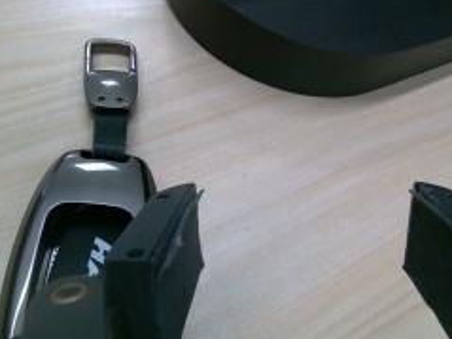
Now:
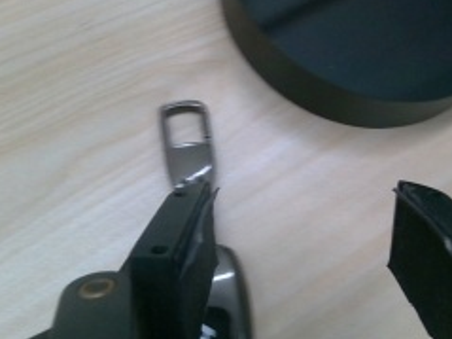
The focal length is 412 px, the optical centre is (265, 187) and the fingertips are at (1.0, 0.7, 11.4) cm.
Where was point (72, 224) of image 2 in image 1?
out of view
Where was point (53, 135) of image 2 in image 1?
out of view
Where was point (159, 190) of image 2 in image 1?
[74, 113]
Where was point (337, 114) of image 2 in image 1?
[270, 75]
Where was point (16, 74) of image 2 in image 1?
out of view
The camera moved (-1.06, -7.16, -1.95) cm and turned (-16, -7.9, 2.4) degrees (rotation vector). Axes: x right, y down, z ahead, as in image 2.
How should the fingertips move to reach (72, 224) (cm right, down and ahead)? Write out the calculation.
Same point in image 1: out of view, so can't triangulate
Depth by eye ≈ 16.6 cm
Right of the camera = (x − centre x) × depth ÷ focal length = (72 − 265) × 16.6 ÷ 412 = -7.8 cm
Down from the camera = (y − centre y) × depth ÷ focal length = (224 − 187) × 16.6 ÷ 412 = 1.5 cm
Offset = (right, down, depth) − fingertips = (-7.8, 1.5, 16.6) − (1.0, 0.7, 11.4) = (-8.8, 0.8, 5.2) cm
If I closed now, would that point be between the fingertips? no
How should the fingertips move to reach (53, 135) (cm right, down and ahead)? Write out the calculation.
Same point in image 1: out of view, so can't triangulate
Depth by eye ≈ 17.4 cm
Right of the camera = (x − centre x) × depth ÷ focal length = (53 − 265) × 17.4 ÷ 412 = -9.0 cm
Down from the camera = (y − centre y) × depth ÷ focal length = (135 − 187) × 17.4 ÷ 412 = -2.2 cm
Offset = (right, down, depth) − fingertips = (-9.0, -2.2, 17.4) − (1.0, 0.7, 11.4) = (-10.0, -2.9, 6.0) cm
If I closed now, would that point be between the fingertips? no
